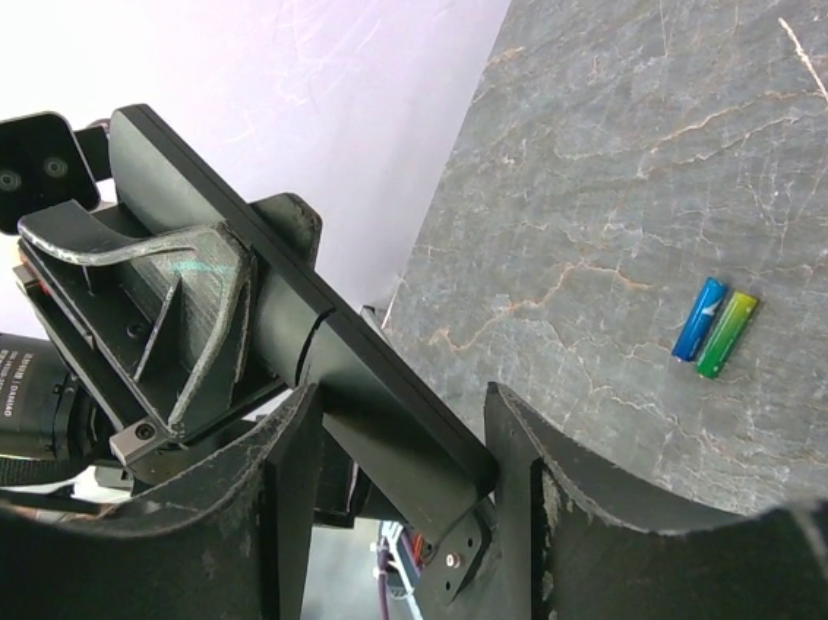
How far apart are the fingertips and the green battery at pixel <724, 334>, in centimeters? No need to be exact. -> 19
